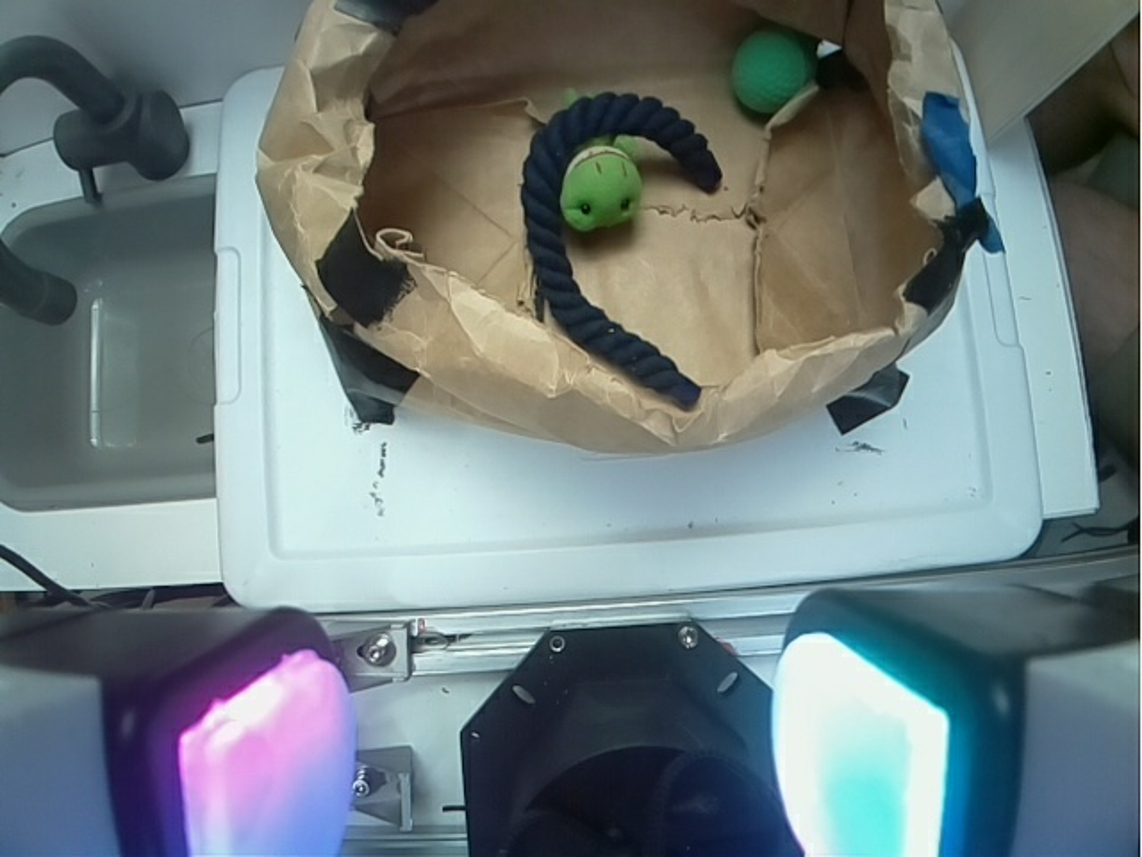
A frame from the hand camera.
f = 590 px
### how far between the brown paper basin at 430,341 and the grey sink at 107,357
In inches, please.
12.8

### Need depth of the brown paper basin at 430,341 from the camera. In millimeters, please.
182

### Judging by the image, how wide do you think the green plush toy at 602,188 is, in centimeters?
3.7

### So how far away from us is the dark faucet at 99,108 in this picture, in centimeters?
28.1

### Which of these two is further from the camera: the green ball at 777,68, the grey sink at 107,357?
grey sink

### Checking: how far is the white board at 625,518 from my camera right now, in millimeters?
286

